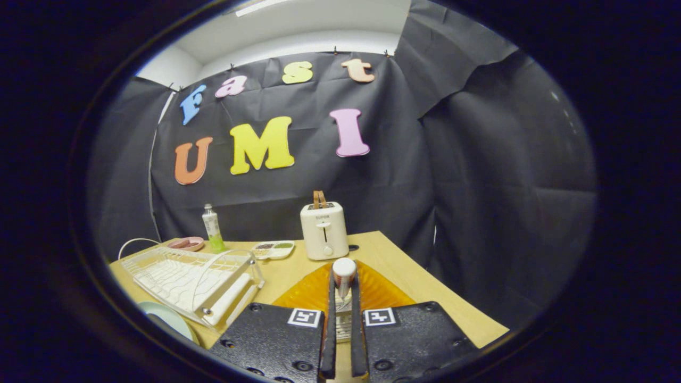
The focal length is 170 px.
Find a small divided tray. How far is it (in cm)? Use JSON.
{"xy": [273, 249], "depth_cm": 52.9}
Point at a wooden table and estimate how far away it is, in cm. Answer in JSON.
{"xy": [420, 287], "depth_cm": 24.5}
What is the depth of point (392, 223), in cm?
81.1
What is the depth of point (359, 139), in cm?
79.3
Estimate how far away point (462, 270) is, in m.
0.56
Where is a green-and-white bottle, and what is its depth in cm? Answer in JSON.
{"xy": [213, 229], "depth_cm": 48.4}
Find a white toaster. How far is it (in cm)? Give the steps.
Location: (323, 230)
Opposite edges: (303, 233), (345, 227)
Size in pixels = sqrt((345 - 303)^2 + (233 - 227)^2) = 42 px
Physical size: about 11.3 cm
Depth = focal length * physical size / size in pixels = 170 * 11.3 / 42 = 45.7 cm
